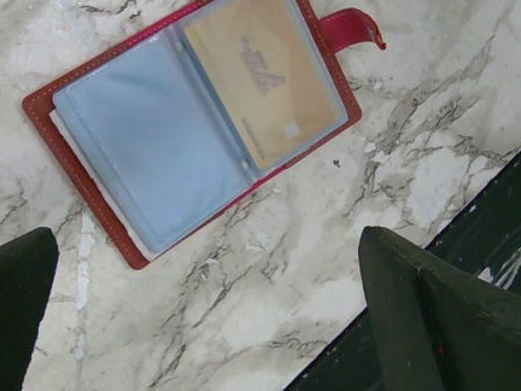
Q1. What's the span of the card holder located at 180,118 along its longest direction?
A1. 0.173 m

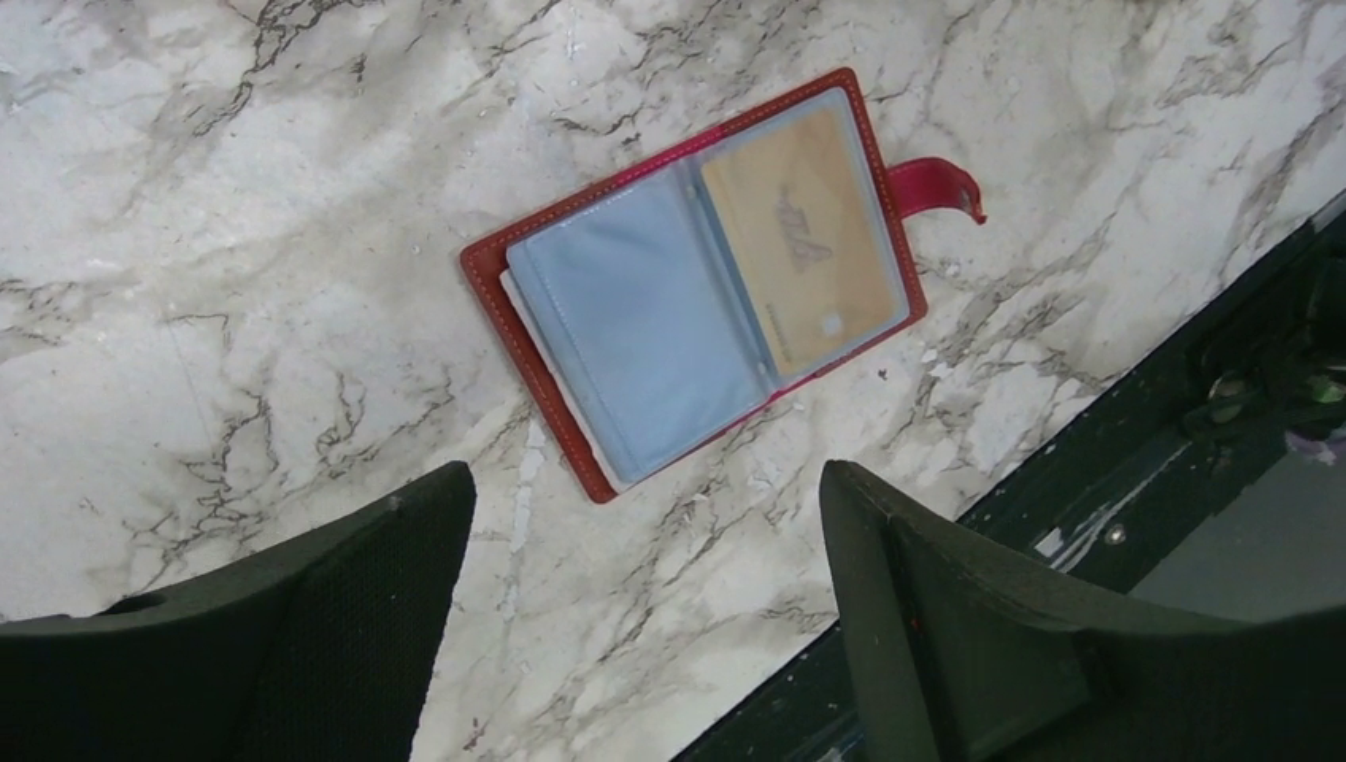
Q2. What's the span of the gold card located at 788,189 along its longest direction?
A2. 0.086 m

